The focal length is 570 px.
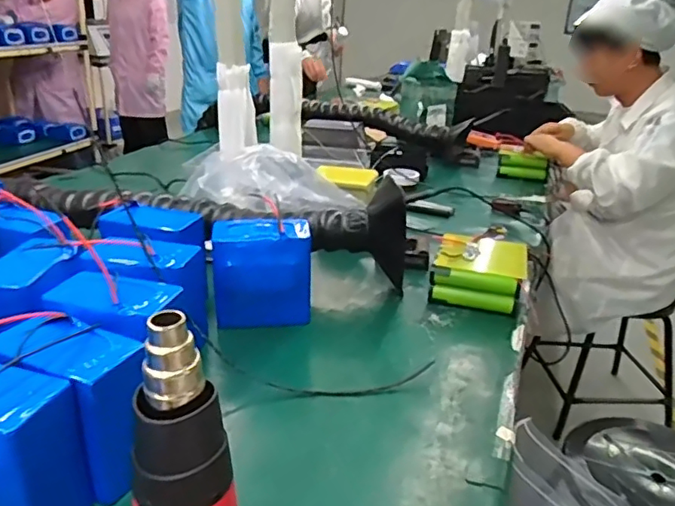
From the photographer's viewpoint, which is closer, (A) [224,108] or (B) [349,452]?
(B) [349,452]

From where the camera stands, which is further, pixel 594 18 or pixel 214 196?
pixel 594 18

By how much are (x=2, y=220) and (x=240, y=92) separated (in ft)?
1.602

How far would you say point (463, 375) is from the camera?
74.8 cm

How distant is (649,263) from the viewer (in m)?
1.486

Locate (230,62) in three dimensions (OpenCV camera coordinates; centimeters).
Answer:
(-20.3, -36.3, 108.8)

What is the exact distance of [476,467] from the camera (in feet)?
1.988

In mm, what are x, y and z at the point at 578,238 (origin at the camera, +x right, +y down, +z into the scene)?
(672, -41, 1594)

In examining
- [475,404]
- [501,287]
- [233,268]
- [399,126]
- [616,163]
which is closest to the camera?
[475,404]

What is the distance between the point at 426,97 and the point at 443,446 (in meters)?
1.419

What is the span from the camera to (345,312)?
0.910 meters

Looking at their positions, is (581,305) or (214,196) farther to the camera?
(581,305)

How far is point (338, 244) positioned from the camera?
0.917 meters

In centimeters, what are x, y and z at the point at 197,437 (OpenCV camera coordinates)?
(-9.1, 11.9, 36.8)

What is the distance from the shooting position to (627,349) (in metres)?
1.916

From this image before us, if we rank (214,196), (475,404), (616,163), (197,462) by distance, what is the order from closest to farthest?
(197,462)
(475,404)
(214,196)
(616,163)

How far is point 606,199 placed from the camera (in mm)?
1344

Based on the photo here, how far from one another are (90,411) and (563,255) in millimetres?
1454

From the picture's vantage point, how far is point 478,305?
91.2 cm

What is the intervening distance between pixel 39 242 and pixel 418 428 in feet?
1.844

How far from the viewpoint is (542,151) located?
61.99 inches

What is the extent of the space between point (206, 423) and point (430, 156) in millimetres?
1581

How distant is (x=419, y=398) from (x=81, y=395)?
1.268 feet
